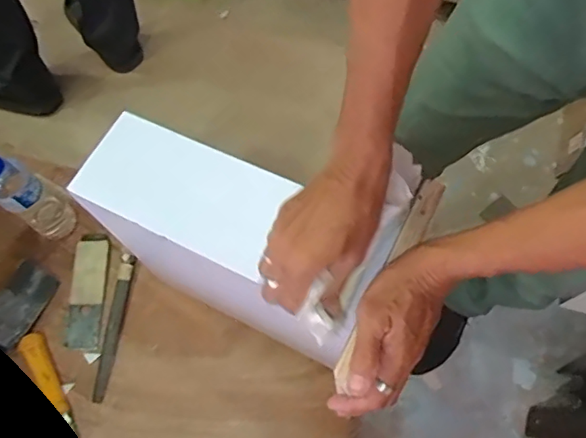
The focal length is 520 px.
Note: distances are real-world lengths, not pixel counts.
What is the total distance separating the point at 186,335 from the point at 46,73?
2.907 ft

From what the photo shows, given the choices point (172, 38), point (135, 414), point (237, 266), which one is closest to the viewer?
point (237, 266)

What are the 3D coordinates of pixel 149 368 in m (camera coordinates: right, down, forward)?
(-0.210, 0.219, 0.765)

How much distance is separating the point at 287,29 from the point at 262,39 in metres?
0.082

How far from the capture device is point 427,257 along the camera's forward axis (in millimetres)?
406

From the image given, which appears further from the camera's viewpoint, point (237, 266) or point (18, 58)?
point (18, 58)

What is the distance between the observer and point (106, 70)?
54.60 inches

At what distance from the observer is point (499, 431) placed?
1.093 meters

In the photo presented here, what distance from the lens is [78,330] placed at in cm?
78.3

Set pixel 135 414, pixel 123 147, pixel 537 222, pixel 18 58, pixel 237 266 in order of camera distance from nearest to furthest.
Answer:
pixel 537 222
pixel 237 266
pixel 123 147
pixel 135 414
pixel 18 58

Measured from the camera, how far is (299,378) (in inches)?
29.84

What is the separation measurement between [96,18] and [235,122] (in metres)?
0.419

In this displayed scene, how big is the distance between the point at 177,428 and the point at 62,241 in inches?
13.69

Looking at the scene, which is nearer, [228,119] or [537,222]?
[537,222]

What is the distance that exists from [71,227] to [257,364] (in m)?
0.374

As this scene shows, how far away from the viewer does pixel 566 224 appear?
1.062ft

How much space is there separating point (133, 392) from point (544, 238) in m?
0.618

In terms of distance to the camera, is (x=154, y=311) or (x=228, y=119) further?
(x=228, y=119)

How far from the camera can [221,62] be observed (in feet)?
4.705

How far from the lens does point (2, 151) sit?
4.190ft

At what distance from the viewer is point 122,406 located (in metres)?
0.744

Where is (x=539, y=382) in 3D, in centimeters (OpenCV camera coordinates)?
(53.5, 35.5, 113.6)

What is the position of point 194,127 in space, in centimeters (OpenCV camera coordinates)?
(-25.3, -23.7, 135.3)
